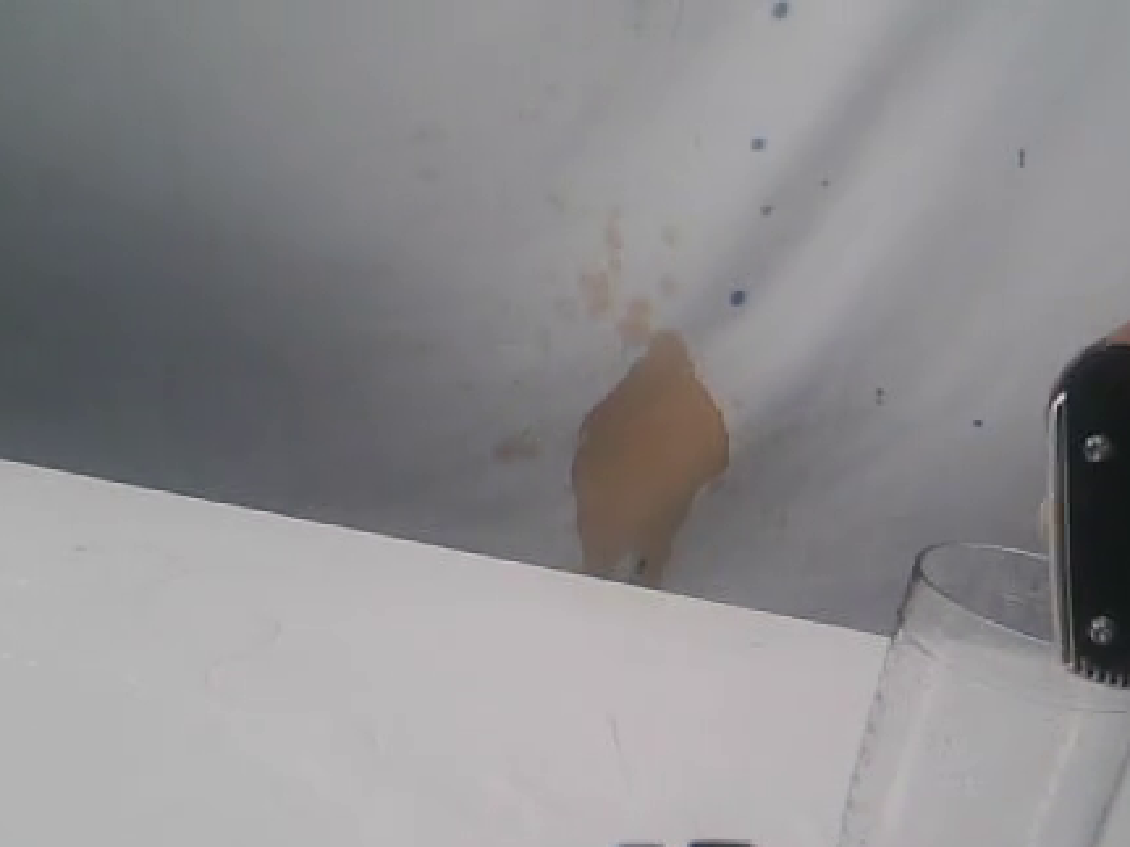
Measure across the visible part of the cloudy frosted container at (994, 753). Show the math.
True span ≈ 7.8 cm
Edges: (862, 752), (1101, 831)
Apparent span = sqrt((1101 - 862)^2 + (831 - 752)^2) = 252 px
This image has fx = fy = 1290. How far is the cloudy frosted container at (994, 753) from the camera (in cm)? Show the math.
Depth = focal length * true span / apparent span = 1290 * 7.8 / 252 = 39.9 cm
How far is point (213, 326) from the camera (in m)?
0.855
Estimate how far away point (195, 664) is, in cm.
57.4
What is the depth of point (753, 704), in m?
0.650
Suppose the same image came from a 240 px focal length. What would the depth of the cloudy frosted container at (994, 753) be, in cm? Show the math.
Depth = focal length * true span / apparent span = 240 * 7.8 / 252 = 7.4 cm
